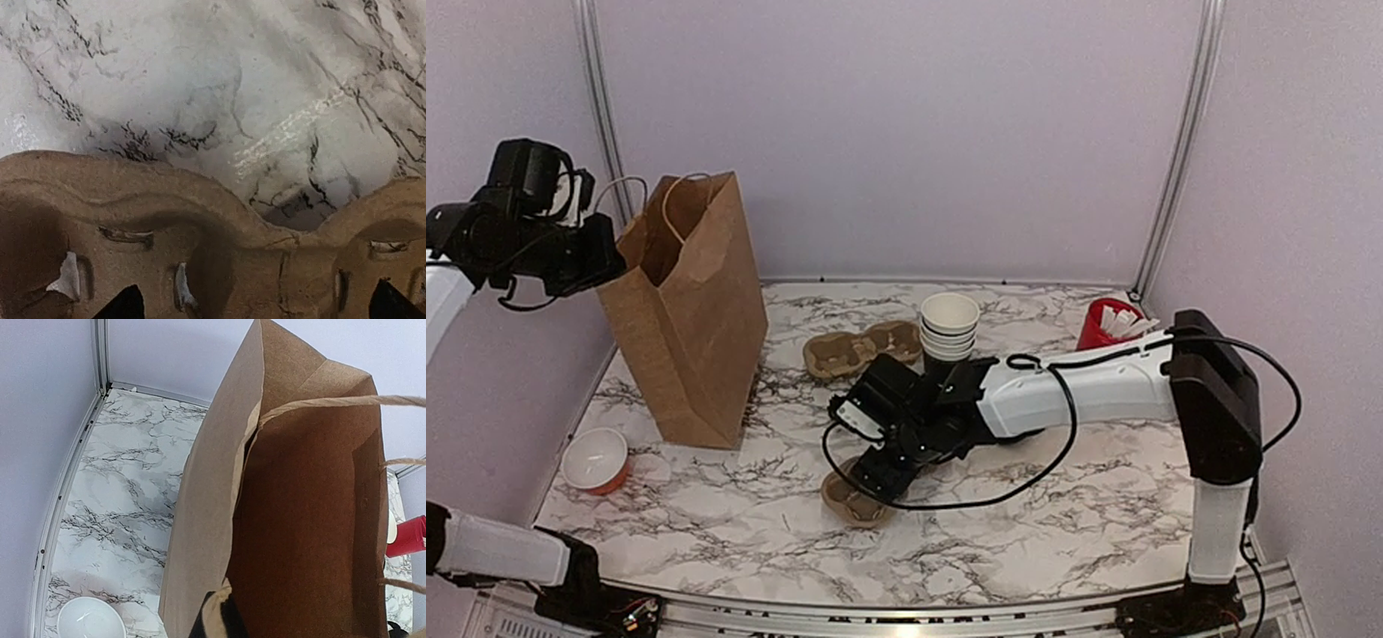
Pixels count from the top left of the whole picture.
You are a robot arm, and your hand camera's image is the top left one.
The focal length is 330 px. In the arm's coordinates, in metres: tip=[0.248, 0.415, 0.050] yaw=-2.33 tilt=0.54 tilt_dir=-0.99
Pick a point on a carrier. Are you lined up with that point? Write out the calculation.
Carrier: at (272, 248)
Spot straight below the gripper: (257, 306)
Error right in the image ~ 0.003 m
Error up in the image ~ 0.021 m
Image right, in the arm's axes = (cos(yaw), sin(yaw)) = (cos(-2.33), sin(-2.33)) = (-0.688, -0.725)
Image up, in the arm's axes = (-sin(yaw), cos(yaw)) = (0.725, -0.688)
Move = error right * image right + error up * image up = 0.003 * (-0.688, -0.725) + 0.021 * (0.725, -0.688) = (0.013, -0.017) m
Goal = tip + move = (0.248, 0.415) + (0.013, -0.017) = (0.261, 0.398) m
Distance to move = sqrt(0.013**2 + (-0.017)**2) = 0.021 m
Lined up (within 0.02 m)? 0.021 >= 0.02, so no
